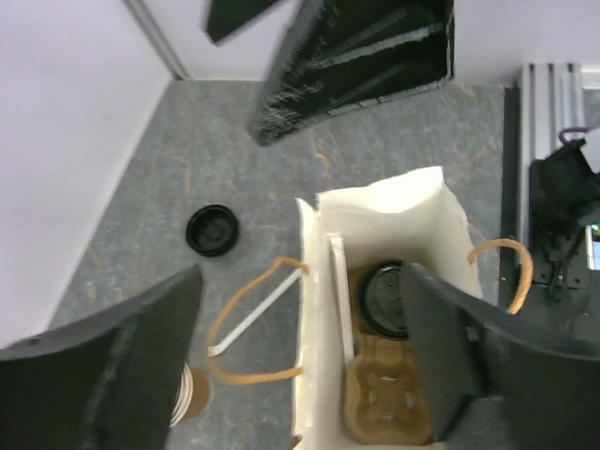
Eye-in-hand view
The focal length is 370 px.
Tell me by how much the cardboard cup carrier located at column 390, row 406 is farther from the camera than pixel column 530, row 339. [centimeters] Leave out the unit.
38.9
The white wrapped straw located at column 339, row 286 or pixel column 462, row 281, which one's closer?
pixel column 462, row 281
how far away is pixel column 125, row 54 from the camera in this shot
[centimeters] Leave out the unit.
72.7
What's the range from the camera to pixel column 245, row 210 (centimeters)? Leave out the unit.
64.5
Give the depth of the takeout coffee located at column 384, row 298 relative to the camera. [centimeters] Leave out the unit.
39.2
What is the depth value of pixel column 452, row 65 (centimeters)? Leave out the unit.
13.5
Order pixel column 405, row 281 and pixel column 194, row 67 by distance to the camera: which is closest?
pixel column 405, row 281
